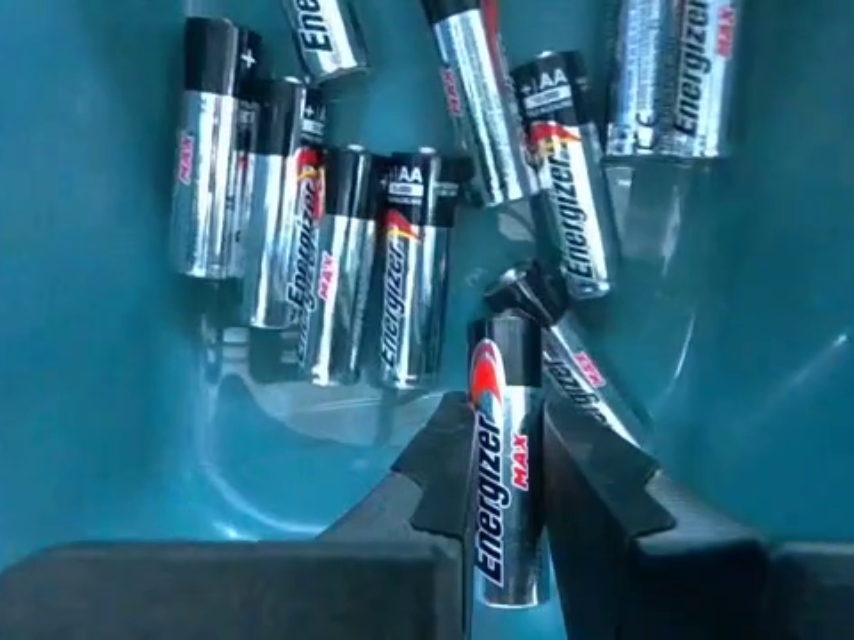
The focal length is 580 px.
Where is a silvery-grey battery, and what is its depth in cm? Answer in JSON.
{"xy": [475, 68], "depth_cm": 11.4}
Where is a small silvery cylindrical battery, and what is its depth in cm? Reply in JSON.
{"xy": [347, 224], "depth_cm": 12.0}
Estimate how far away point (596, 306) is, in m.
0.14
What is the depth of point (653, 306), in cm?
13.6
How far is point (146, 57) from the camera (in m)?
0.11
